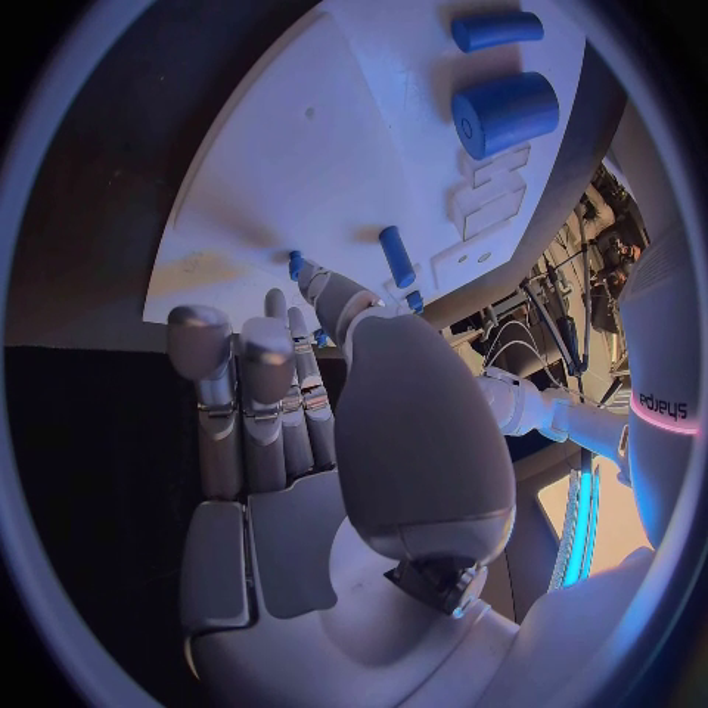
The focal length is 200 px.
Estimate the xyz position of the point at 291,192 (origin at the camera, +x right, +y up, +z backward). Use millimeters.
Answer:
(-34, 76, -99)

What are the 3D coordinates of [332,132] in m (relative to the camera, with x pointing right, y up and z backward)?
(-0.008, 0.089, -0.076)

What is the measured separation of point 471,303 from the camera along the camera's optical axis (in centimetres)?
51.1

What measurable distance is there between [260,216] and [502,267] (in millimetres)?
441

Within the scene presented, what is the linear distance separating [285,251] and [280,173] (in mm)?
57

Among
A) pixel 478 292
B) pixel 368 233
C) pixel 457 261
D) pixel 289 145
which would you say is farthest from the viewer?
pixel 478 292

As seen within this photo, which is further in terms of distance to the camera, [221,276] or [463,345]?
[463,345]

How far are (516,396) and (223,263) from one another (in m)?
0.481

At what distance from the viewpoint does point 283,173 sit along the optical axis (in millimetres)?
87

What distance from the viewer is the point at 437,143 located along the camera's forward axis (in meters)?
0.091

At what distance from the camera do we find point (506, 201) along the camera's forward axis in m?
0.124

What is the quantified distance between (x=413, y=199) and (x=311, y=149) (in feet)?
0.285

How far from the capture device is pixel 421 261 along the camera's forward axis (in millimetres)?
218

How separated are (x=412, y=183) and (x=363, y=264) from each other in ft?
0.276

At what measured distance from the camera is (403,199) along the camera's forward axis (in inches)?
5.12

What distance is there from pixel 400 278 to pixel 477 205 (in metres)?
0.091

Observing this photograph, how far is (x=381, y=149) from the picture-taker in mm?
91

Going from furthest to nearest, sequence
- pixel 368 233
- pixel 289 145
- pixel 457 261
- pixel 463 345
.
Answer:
pixel 463 345 → pixel 457 261 → pixel 368 233 → pixel 289 145

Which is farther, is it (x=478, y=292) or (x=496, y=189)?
(x=478, y=292)

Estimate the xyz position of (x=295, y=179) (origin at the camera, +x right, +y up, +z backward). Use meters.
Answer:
(-0.030, 0.078, -0.093)

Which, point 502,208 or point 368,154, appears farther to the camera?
point 502,208

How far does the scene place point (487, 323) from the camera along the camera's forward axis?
1276mm

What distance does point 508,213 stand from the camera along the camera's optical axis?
13.7 centimetres
